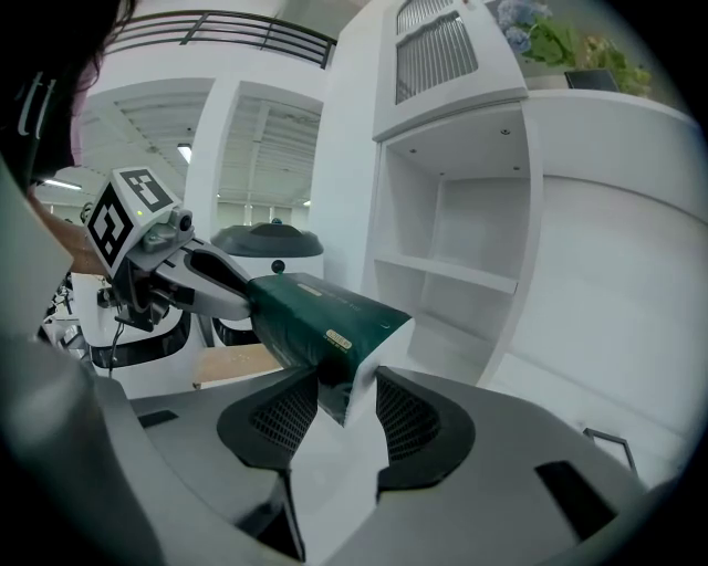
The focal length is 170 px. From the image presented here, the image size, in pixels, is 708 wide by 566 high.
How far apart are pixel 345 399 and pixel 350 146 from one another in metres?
1.144

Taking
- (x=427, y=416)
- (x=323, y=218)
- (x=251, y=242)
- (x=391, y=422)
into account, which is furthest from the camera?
(x=323, y=218)

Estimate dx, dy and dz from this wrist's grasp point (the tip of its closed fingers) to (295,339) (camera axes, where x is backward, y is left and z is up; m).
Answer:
(-0.006, 0.034, 0.013)

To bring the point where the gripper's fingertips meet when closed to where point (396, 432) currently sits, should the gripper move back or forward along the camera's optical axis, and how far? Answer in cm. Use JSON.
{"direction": "back", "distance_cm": 2.8}

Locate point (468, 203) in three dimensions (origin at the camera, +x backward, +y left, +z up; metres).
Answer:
(-0.380, -0.314, 0.217)

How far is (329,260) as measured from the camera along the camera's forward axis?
42.52 inches

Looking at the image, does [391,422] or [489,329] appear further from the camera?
[489,329]

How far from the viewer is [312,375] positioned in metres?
0.099

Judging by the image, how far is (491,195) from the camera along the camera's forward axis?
0.325 metres

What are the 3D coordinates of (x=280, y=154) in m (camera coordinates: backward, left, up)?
(-2.403, 1.299, 2.300)

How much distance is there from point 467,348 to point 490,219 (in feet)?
1.137

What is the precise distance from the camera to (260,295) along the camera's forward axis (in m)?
0.136

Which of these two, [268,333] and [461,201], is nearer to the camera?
[268,333]

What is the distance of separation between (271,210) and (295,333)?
6.262 metres

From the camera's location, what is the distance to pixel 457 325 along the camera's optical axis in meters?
0.428

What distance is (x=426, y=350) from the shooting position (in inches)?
17.08

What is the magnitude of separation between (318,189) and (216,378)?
1327mm

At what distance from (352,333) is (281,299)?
0.204 ft

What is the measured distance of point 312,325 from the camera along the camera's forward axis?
10.7cm

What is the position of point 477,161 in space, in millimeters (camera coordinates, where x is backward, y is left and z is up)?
(-266, -268, 264)

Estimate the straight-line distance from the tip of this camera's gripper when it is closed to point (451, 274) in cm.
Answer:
20.4

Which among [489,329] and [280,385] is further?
[489,329]

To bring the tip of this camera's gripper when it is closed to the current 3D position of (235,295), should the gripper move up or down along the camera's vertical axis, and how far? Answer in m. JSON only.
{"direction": "up", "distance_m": 0.041}

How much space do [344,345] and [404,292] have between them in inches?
14.88

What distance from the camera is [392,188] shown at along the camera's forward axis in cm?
33.1

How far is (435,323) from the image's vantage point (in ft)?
1.570

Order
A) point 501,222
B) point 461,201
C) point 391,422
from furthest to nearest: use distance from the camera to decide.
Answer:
point 461,201 > point 501,222 > point 391,422
